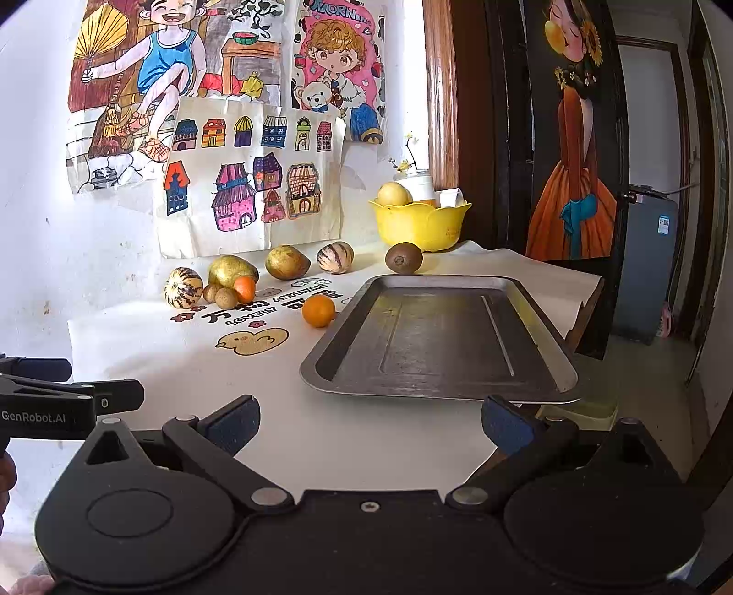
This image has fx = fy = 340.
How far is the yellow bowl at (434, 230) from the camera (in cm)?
67.6
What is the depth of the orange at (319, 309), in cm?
33.0
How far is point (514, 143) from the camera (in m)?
0.82
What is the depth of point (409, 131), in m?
0.73
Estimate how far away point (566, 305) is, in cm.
37.3
